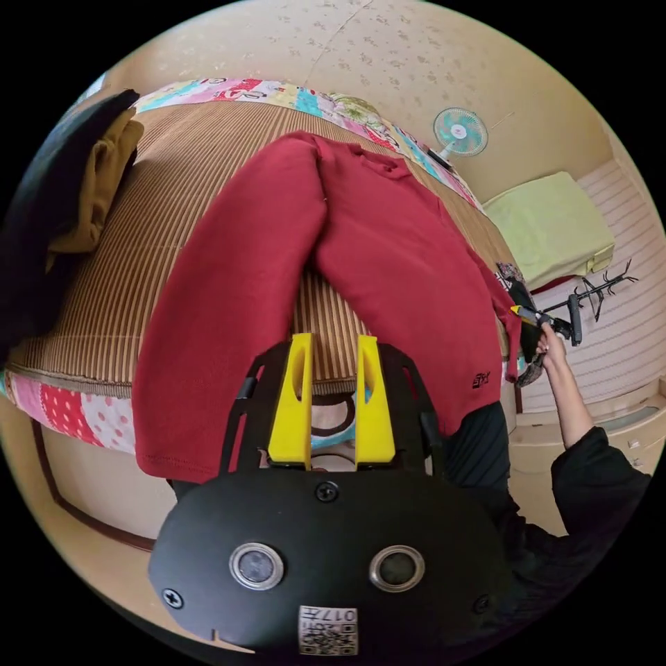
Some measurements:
Identify whichever of point column 484, row 445 and point column 424, row 185 lies farther from the camera.
=> point column 424, row 185
Tell me: point column 176, row 237 or point column 478, row 242, which is nearer the camera?
=> point column 176, row 237
distance camera point column 332, row 225
Round it. Don't use digits.
=> twenty-five centimetres
Estimate the distance between the camera and point column 510, row 311. Round it. Don't use digits.
=> fifty centimetres
What's the distance from my viewpoint to point column 323, row 276? Round it. Don't use digits.
=> twenty-three centimetres
Determine the distance from point column 332, row 225 to point column 176, row 237. Round it. Don't use digits.
=> twenty-one centimetres
